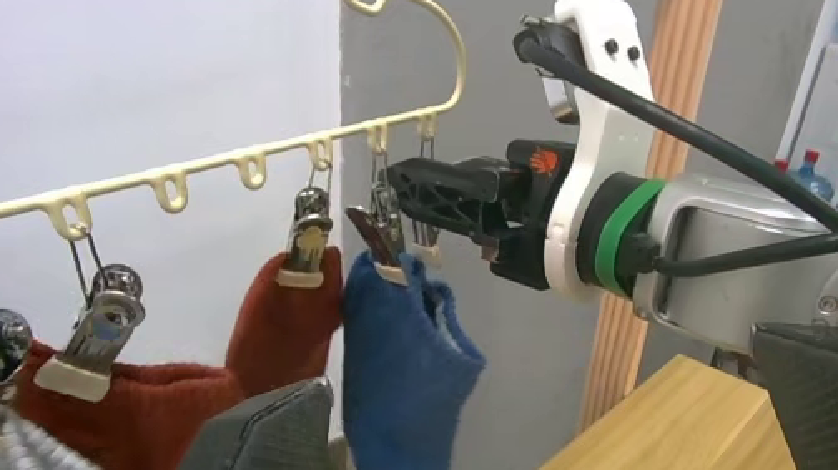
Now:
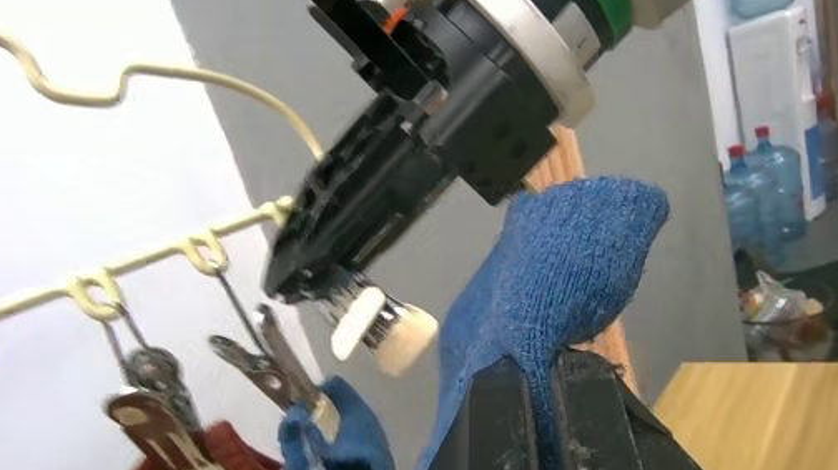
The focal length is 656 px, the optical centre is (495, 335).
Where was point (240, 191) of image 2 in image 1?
[330, 22]
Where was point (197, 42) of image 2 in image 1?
out of view
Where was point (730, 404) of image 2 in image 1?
[706, 404]
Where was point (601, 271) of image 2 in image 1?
moved
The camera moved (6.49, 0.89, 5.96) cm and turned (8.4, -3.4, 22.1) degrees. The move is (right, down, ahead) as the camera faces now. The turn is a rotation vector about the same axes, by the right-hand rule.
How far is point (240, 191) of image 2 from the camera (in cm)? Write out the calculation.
Match in image 1: (330, 22)
Lens distortion: small
Corrected for the turn = (330, 22) rotated by (-8.4, 3.4, -22.1) degrees = (296, 206)
Parallax in x = 296 - 240 = 56 px
Pixels from centre = 296 - 495 = -199 px
Depth = (focal length × move right - pixels from centre × move ahead) / parallax = (656 × 6.49 - (-199) × 5.96) / 56 = (4257.44 - (-1186.04)) / 56 = 5443.48 / 56 = 97.2 cm
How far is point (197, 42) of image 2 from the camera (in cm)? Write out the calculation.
Match in image 1: out of view, so can't triangulate
Depth by eye ≈ 88.5 cm
